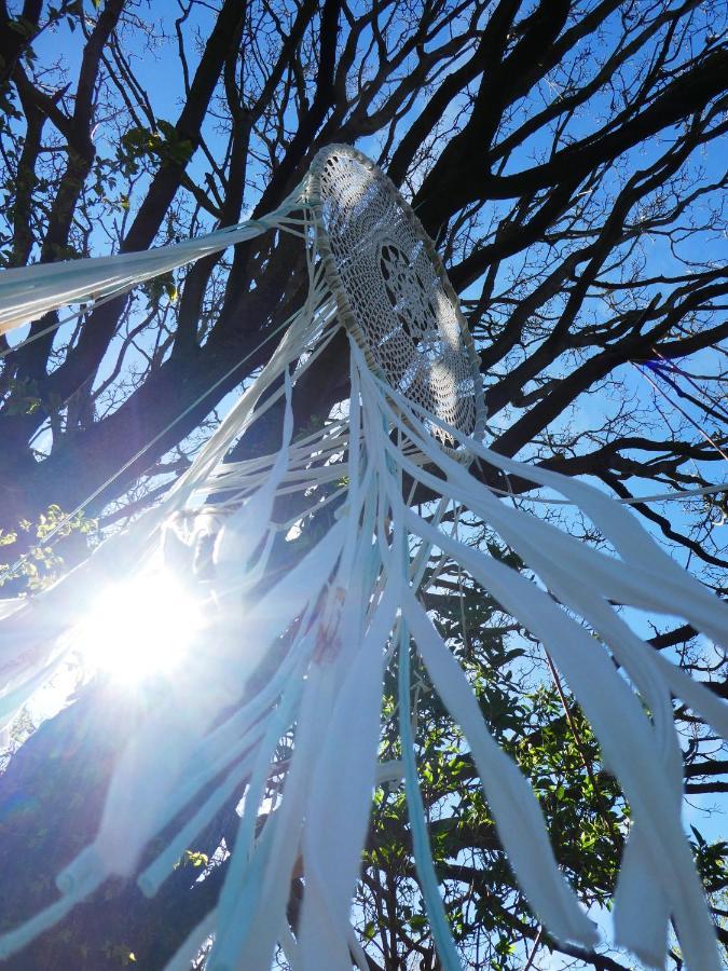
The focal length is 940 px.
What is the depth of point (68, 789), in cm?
108.0
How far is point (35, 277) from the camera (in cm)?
83.2
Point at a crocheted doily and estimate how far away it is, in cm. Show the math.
Pixel: (394, 289)
Opposite edges: (325, 149), (467, 434)
Size in the image = √((467 − 325)² + (434 − 149)²) = 318 px
Real size ≈ 42.0 cm
Depth = focal length × real size ÷ size in the image = 940 × 42.0 ÷ 318 = 124.2 cm
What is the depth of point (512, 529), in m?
0.684
